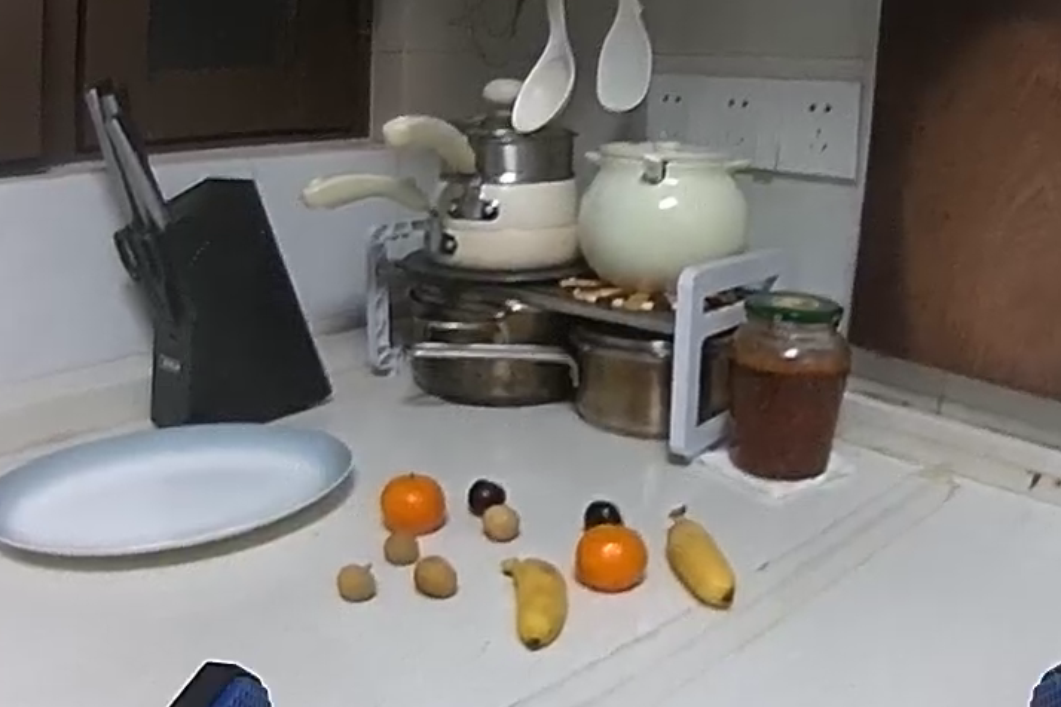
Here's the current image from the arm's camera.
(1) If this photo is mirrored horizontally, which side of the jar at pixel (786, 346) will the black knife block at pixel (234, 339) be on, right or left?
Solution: right
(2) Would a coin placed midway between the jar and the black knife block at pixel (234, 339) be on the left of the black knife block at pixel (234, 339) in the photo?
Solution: no
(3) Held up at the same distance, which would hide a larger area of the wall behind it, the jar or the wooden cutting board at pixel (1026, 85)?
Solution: the wooden cutting board
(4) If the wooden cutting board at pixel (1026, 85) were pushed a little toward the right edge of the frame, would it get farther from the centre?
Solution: yes
